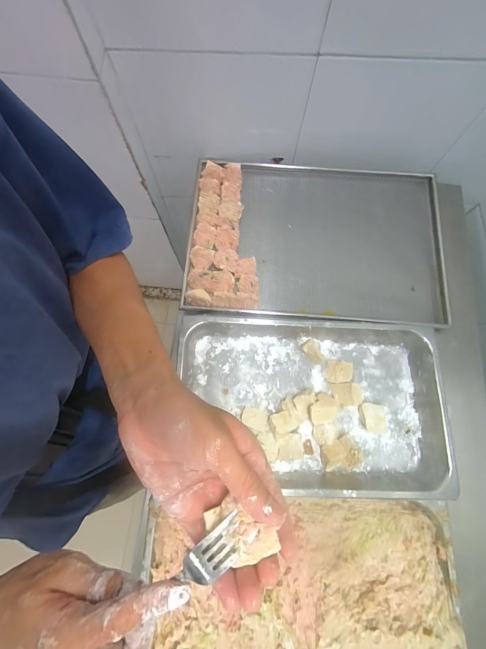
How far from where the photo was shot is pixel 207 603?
17.99 inches

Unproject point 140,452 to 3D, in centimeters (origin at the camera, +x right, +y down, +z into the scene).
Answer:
(-7.5, 9.4, 20.5)

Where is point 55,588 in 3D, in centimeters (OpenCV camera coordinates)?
(-14.5, 20.4, 21.6)

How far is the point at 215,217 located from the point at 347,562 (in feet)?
2.409

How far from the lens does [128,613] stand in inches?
7.36

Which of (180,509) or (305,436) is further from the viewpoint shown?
(305,436)

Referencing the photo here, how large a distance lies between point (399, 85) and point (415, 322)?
51.8 cm

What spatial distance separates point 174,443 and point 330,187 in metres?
0.757

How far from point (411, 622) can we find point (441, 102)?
3.349ft

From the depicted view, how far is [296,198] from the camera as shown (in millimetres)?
735

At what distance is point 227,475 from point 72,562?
166mm

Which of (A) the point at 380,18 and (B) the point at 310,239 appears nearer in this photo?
(A) the point at 380,18

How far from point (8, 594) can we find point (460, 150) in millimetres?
1231

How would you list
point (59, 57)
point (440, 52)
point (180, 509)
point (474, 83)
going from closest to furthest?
point (180, 509)
point (59, 57)
point (440, 52)
point (474, 83)

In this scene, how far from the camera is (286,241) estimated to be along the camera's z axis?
716 mm

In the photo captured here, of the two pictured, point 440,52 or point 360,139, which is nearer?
point 440,52

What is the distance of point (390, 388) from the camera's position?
0.606 meters

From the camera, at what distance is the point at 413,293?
664mm

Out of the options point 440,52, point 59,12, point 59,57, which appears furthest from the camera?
point 440,52

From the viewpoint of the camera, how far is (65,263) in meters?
0.301

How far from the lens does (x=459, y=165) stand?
0.854 metres

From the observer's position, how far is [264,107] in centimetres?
68.5

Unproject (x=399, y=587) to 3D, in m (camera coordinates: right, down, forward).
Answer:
(0.253, 0.423, 0.449)
